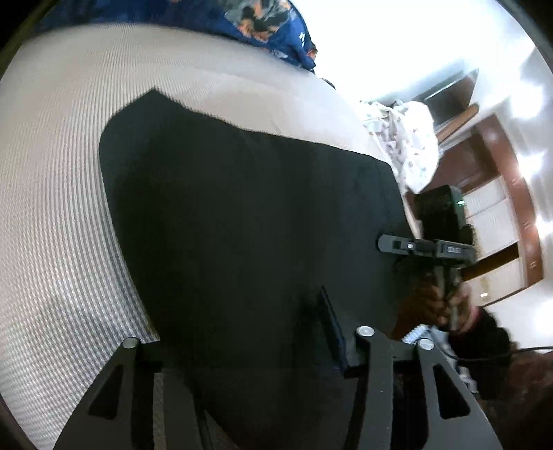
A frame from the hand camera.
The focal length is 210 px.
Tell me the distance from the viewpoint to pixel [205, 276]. The depth is 4.0 in.
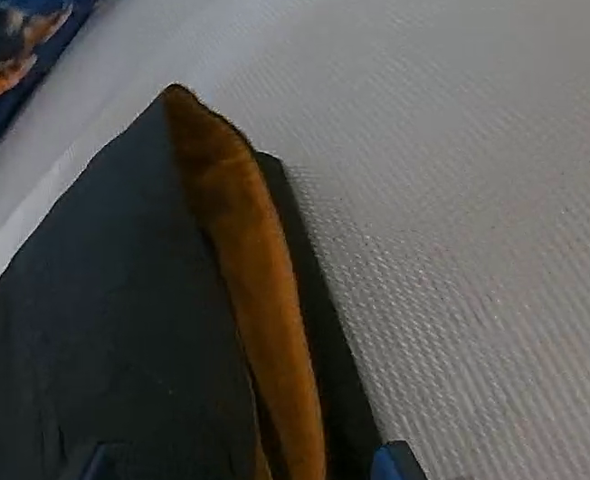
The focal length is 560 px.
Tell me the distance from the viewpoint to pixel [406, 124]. The depth is 8.2 in.
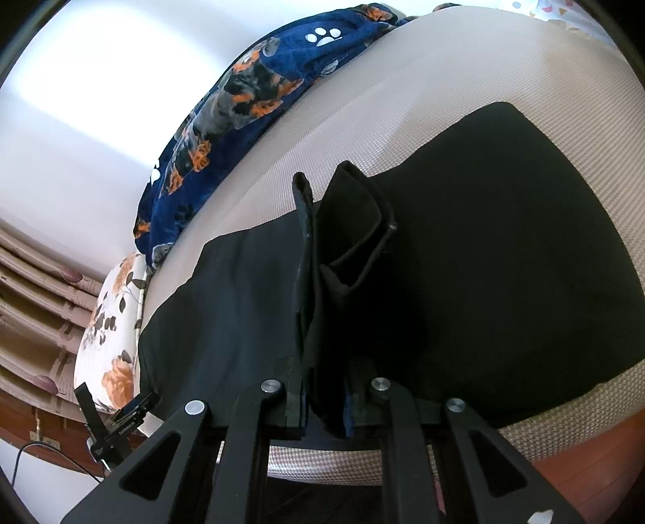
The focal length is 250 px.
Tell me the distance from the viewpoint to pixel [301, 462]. The depth is 5.1 in.
